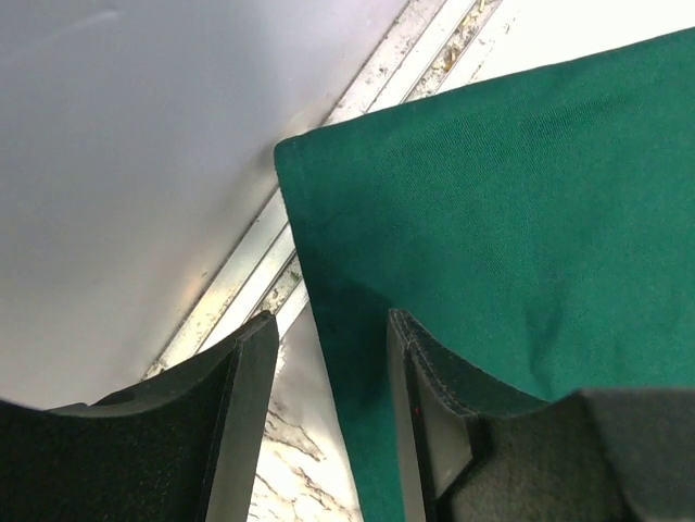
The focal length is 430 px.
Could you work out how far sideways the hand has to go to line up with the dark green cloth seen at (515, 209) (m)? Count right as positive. +0.065
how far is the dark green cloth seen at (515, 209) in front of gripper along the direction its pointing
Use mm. 30
